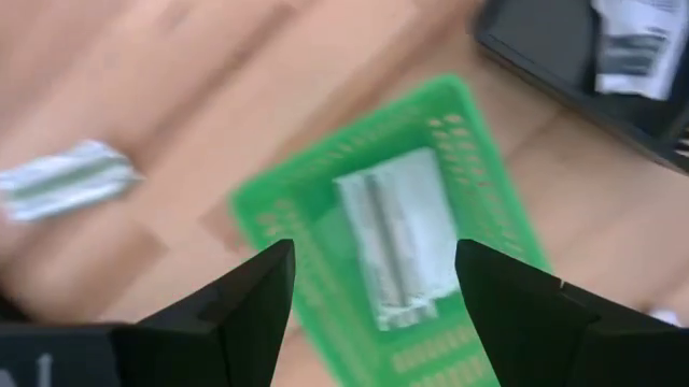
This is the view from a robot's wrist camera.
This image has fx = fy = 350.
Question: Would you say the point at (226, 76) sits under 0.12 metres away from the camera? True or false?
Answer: False

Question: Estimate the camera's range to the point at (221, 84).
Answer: The depth is 19.6 centimetres.

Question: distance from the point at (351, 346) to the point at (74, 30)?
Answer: My estimate is 23.4 centimetres.

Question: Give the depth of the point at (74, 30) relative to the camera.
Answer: 19.1 centimetres from the camera.

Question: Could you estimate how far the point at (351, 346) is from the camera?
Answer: That's 19.4 centimetres.

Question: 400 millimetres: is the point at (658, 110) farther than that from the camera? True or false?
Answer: False

